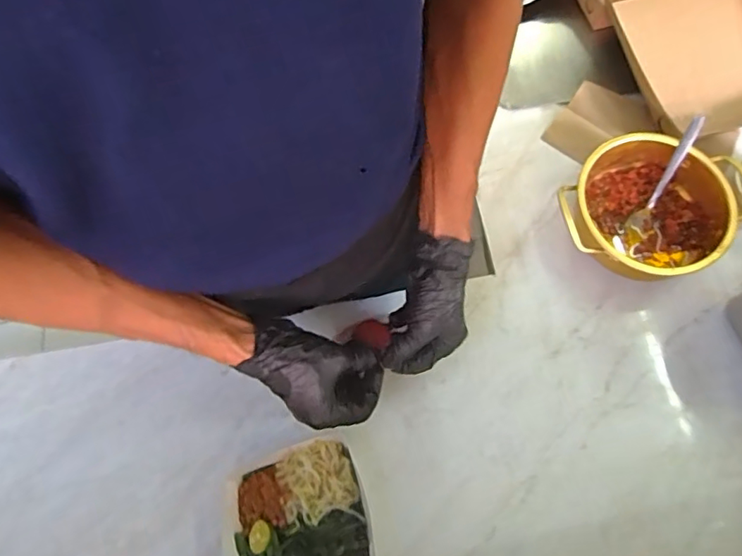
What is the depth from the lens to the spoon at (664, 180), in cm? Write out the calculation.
Edges: (701, 115), (622, 235)
Actual span across the view ≈ 17.1 cm
Span in pixels = √((701 - 622)² + (235 - 115)²) = 144 px
Focal length ≈ 540 px
Distance = focal length · actual span / span in pixels = 540 · 17.1 / 144 = 64.1 cm
